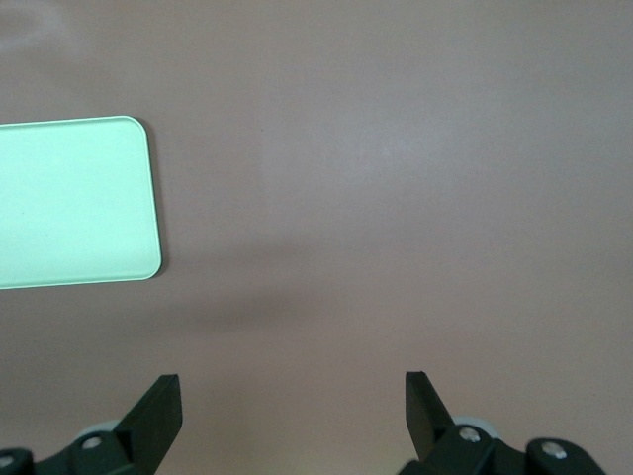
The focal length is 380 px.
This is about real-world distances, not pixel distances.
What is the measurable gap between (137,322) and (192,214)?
0.700 feet

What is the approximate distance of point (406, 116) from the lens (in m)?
0.597

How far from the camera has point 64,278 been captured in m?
0.645

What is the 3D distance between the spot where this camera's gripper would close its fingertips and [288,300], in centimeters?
48.5

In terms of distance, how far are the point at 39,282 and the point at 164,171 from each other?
0.294 metres

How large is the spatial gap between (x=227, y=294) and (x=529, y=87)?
0.583 metres

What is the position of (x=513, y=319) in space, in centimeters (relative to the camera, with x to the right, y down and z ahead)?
(32.8, 13.5, 64.1)

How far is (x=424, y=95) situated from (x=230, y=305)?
1.516ft

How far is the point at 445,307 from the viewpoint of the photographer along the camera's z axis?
0.640m

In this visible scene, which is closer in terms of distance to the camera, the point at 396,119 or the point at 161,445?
the point at 161,445

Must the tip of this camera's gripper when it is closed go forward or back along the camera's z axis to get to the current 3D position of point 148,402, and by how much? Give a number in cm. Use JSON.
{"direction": "back", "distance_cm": 4.0}

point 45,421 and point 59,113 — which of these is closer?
point 59,113

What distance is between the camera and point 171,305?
0.650m

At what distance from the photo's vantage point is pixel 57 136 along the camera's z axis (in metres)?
0.611

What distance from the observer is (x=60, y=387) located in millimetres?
677

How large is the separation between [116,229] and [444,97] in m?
0.570

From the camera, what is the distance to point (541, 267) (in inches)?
24.69

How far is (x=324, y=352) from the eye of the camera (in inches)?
25.86

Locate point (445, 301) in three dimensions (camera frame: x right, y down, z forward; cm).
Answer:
(21.1, 10.4, 63.9)

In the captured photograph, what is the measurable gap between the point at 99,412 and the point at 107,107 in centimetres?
53.0

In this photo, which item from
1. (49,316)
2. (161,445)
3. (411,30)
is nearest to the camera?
(161,445)

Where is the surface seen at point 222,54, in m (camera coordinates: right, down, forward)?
(-0.150, -0.285, 0.590)

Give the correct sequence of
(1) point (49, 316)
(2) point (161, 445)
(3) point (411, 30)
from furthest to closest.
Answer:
(1) point (49, 316) > (3) point (411, 30) > (2) point (161, 445)

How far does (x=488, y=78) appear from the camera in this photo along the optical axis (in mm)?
586

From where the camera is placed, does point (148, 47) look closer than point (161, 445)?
No

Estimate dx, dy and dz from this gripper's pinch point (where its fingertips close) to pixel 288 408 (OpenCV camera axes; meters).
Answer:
(-0.043, 0.239, 0.509)

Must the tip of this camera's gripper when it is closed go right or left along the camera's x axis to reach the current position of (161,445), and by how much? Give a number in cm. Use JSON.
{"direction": "left", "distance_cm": 4.2}
